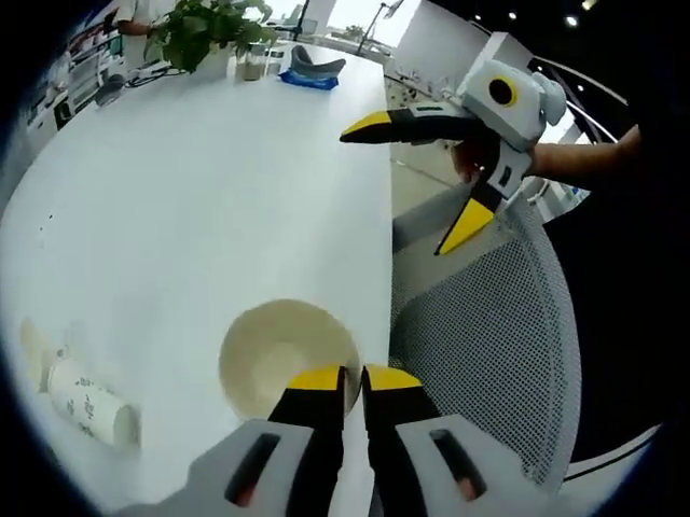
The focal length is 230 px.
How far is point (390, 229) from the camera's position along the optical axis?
1.025 feet

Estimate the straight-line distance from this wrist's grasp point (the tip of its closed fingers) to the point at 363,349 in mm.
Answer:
103

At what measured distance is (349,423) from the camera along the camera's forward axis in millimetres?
174

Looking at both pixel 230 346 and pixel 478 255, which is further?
pixel 478 255

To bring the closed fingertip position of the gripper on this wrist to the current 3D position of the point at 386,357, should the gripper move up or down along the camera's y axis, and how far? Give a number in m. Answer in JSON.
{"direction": "down", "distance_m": 0.052}

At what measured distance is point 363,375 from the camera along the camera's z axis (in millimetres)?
99

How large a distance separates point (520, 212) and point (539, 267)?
6.5 cm

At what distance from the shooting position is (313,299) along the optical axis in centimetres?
22.7

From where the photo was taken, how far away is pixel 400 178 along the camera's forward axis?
1.958 meters

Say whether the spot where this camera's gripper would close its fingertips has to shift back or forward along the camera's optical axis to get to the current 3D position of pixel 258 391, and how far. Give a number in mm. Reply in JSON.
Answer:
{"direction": "back", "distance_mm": 24}

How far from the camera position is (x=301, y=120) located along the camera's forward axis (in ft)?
1.304

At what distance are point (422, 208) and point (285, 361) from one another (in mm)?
264

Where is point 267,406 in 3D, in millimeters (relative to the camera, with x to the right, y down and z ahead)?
(-44, 79, 97)

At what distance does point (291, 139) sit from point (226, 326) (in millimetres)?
319

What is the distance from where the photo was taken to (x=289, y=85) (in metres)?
0.497

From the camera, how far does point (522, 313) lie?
0.172m

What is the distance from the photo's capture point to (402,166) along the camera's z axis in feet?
6.863

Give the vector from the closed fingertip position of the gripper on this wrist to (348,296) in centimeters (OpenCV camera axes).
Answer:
(0.1, -1.0, 11.8)

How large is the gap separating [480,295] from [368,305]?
125mm

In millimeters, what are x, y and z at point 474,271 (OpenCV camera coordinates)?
(141, 15, 231)

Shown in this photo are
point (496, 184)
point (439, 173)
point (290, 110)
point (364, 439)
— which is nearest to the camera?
point (496, 184)

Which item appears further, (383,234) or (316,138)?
(316,138)

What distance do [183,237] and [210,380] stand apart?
156mm

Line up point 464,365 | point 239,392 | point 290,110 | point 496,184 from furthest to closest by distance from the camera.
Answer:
point 290,110 > point 464,365 > point 496,184 > point 239,392

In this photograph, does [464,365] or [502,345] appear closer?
[502,345]

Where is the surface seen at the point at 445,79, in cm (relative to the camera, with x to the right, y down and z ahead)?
(197.3, -370.6, 331.7)

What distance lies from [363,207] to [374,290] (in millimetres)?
125
